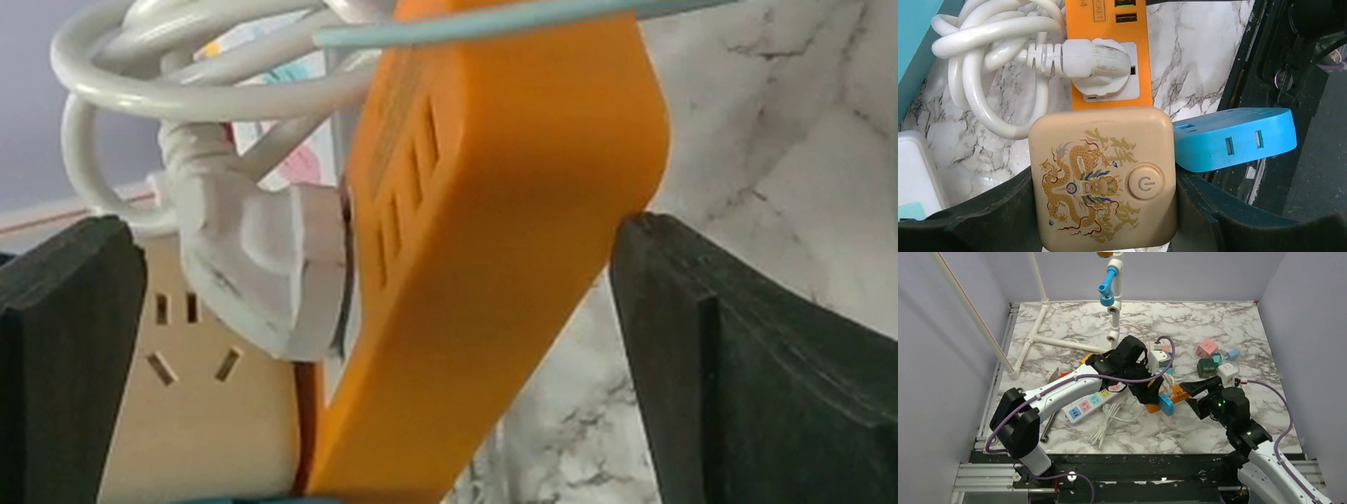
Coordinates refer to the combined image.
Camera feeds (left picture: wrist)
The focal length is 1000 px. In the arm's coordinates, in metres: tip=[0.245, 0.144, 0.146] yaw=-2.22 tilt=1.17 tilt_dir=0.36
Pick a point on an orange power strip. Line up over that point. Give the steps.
Orange power strip: at (490, 181)
Going straight down, the gripper lands at: (410, 233)
Offset right in the picture ≈ 0.014 m
Offset up in the picture ≈ 0.013 m
Picture right, in the arm's axes = (cos(yaw), sin(yaw)) = (cos(-2.22), sin(-2.22)) = (-0.605, -0.797)
Picture up, in the arm's axes = (-sin(yaw), cos(yaw)) = (0.797, -0.605)
Move = offset right · picture right + offset up · picture up = 0.014 · (-0.605, -0.797) + 0.013 · (0.797, -0.605) = (0.002, -0.019) m
Goal = tip + move = (0.245, 0.144) + (0.002, -0.019) = (0.247, 0.125) m
Distance to move = √(0.002² + (-0.019)²) = 0.019 m
Lined up before moving (within 0.02 m)? 0.019 < 0.02, so yes
